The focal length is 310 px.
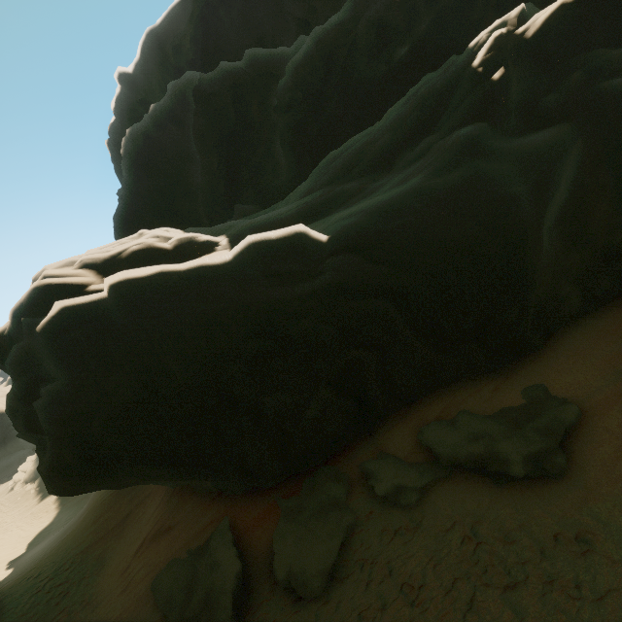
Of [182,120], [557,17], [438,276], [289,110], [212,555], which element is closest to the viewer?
[438,276]

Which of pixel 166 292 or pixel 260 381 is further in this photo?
pixel 260 381

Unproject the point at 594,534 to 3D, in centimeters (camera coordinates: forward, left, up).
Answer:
(575, -523, -412)

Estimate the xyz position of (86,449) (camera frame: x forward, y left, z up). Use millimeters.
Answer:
(8453, 6089, -3764)

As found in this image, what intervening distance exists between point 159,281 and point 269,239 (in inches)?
117

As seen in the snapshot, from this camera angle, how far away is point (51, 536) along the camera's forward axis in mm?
18250

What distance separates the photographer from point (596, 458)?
6.59 m

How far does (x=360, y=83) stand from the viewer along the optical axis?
19.6 metres

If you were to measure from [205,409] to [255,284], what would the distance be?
3796 mm

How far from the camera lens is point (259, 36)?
1475 inches

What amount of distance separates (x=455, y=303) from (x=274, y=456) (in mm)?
6634

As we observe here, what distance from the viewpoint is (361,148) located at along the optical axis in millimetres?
13047

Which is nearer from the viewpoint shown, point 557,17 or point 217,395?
point 217,395

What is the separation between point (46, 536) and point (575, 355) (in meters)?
30.6

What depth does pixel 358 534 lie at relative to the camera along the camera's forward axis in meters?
8.05

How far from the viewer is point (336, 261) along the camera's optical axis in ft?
25.9

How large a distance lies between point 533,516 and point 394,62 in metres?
22.5

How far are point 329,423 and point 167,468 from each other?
16.1ft

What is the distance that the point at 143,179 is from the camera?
24562 millimetres

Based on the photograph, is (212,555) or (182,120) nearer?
(212,555)

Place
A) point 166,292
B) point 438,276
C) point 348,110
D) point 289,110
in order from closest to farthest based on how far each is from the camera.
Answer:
point 166,292 → point 438,276 → point 348,110 → point 289,110

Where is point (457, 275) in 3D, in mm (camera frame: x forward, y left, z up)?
(8016, -3770, 914)

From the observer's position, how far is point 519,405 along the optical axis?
26.7 feet
